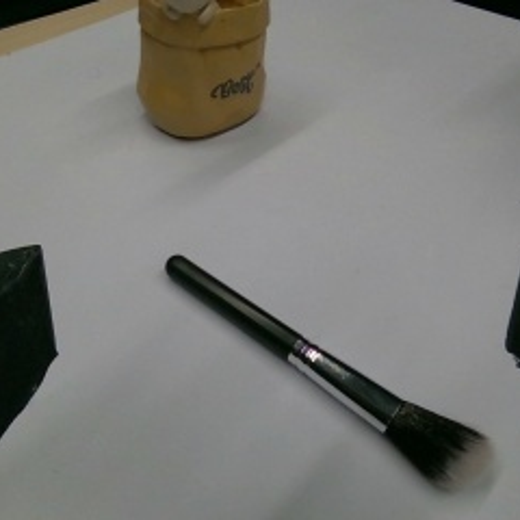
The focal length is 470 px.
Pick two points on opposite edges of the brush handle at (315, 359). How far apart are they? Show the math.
Physical span ≈ 11.4 cm
Endpoints: (175, 258), (392, 416)
Apparent span = √((392 - 175)² + (416 - 258)²) = 268 px
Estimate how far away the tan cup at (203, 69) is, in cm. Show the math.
Physical span ≈ 7.6 cm
Endpoints: (139, 69), (263, 69)
Apparent span = 263 - 139 = 124 px
Distance = focal length · physical span / apparent span = 470 · 7.6 / 124 = 28.8 cm
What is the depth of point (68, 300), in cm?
21.2
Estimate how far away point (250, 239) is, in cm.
24.2
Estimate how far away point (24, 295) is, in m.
0.081
